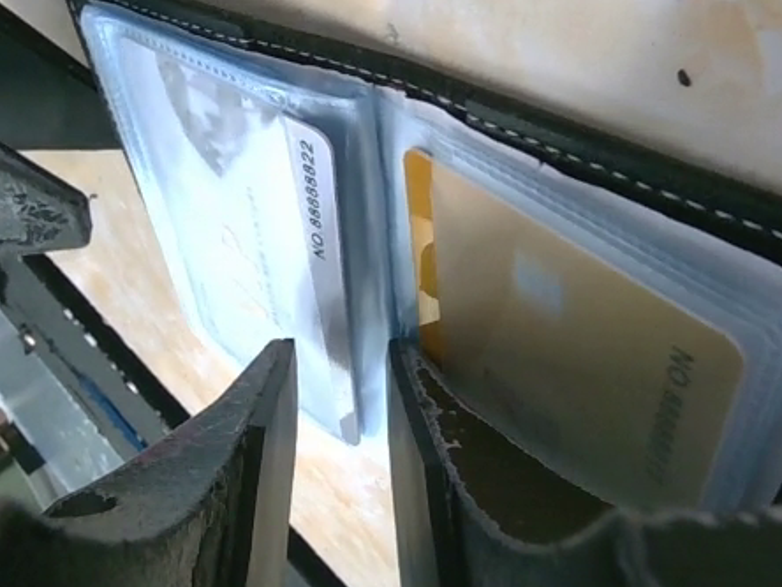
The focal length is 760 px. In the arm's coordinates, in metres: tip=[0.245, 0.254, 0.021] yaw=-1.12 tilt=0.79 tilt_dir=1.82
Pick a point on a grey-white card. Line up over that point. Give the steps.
Grey-white card: pixel (233, 217)
Where the gripper would land: (343, 353)
Offset right in the picture ≈ -0.031 m
Offset up in the picture ≈ 0.017 m
Picture right, in the arm's axes = (cos(yaw), sin(yaw)) = (cos(-1.12), sin(-1.12)) = (0.436, -0.900)
Picture up, in the arm's axes = (-sin(yaw), cos(yaw)) = (0.900, 0.436)
Move = offset right × picture right + offset up × picture up = -0.031 × (0.436, -0.900) + 0.017 × (0.900, 0.436) = (0.002, 0.035) m
New position = tip + move = (0.245, 0.254) + (0.002, 0.035) = (0.247, 0.289) m
Length of the move = √(0.002² + 0.035²) = 0.035 m
Lined up to begin with (within 0.02 m)? 0.035 ≥ 0.02, so no
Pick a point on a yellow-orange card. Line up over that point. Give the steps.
Yellow-orange card: pixel (576, 341)
Where the gripper would land: (343, 353)
Offset right in the picture ≈ 0.042 m
Offset up in the picture ≈ 0.034 m
Picture right, in the arm's axes = (cos(yaw), sin(yaw)) = (cos(-1.12), sin(-1.12)) = (0.436, -0.900)
Picture up, in the arm's axes = (-sin(yaw), cos(yaw)) = (0.900, 0.436)
Move = offset right × picture right + offset up × picture up = 0.042 × (0.436, -0.900) + 0.034 × (0.900, 0.436) = (0.049, -0.023) m
New position = tip + move = (0.245, 0.254) + (0.049, -0.023) = (0.294, 0.231) m
Length of the move = √(0.049² + (-0.023)²) = 0.054 m
Lined up to begin with (within 0.02 m)? 0.054 ≥ 0.02, so no
